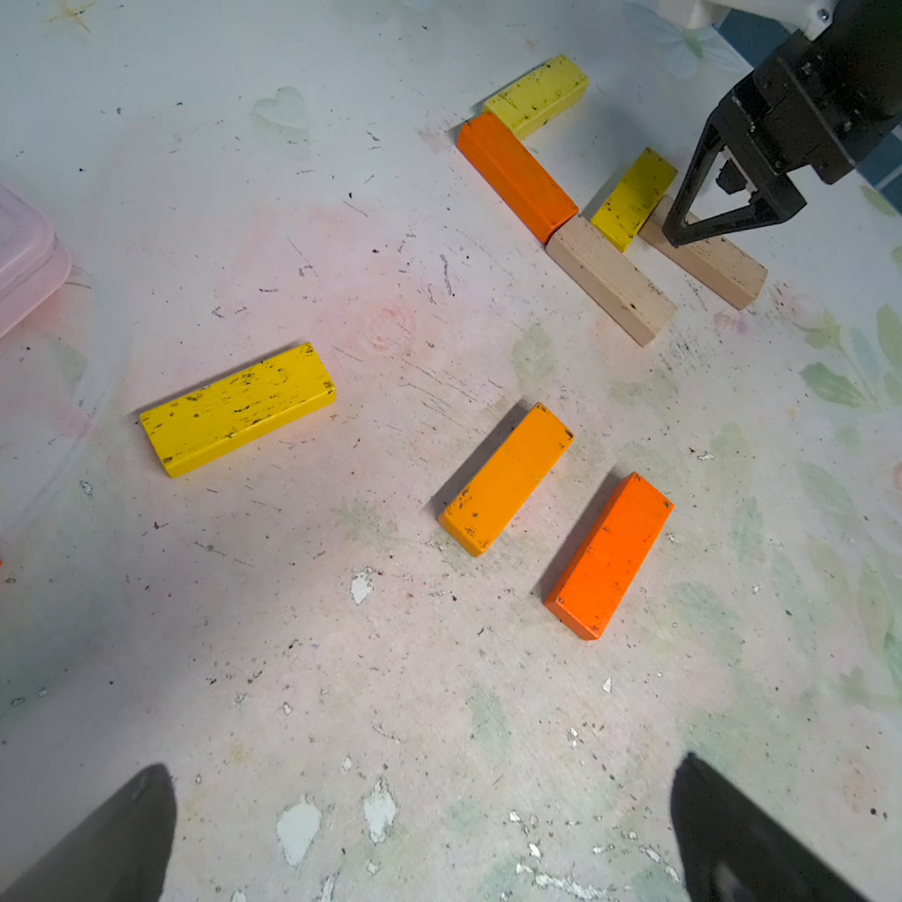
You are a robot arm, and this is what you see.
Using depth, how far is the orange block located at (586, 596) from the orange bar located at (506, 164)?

25.2 cm

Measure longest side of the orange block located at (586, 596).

8.8 cm

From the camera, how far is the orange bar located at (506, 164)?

31.9 cm

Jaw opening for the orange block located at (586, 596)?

3.2 cm

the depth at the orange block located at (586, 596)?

25.7 cm

